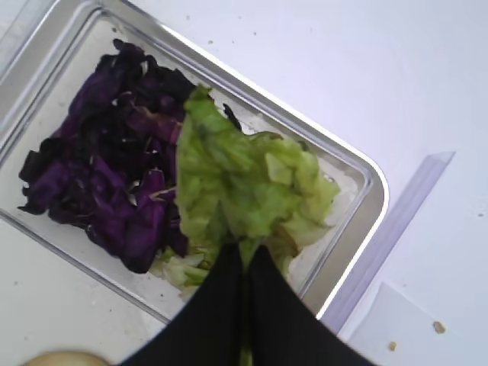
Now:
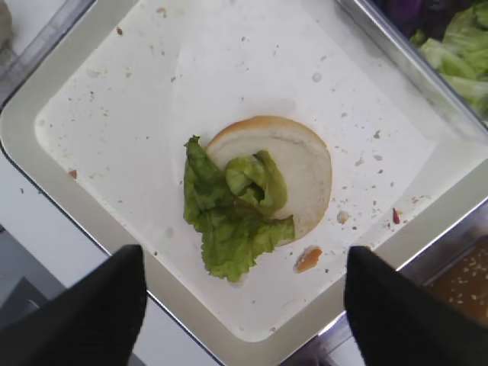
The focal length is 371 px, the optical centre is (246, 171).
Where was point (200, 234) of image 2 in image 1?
out of view
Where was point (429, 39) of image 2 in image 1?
[172, 256]
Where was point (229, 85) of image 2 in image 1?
[9, 329]
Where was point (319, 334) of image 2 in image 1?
out of view
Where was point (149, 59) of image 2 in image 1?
out of view
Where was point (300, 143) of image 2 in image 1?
out of view
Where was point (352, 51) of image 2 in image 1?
[118, 273]
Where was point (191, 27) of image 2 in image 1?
out of view
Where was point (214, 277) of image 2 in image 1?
out of view
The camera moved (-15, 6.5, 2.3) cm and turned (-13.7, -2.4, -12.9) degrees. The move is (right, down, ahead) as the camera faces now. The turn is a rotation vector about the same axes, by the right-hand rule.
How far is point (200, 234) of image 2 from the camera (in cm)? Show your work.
Same point in image 1: out of view, so can't triangulate
Estimated depth ≈ 26.9 cm
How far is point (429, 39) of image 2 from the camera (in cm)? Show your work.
Same point in image 1: (172, 256)
Lens distortion: small
With the camera's turn undone = (172, 256) rotated by (13.7, 2.4, 12.9) degrees = (183, 150)
Disparity in x = 183 − 429 = -246 px
Pixels from centre = 183 − 246 = -63 px
Depth = (focal length × move right − pixels from centre × move ahead) ÷ disparity = (371 × (-15) − (-63) × 2.3) ÷ (-246) = (-5565 − (-144.9)) ÷ (-246) = -5420.1 ÷ (-246) = 22.0 cm
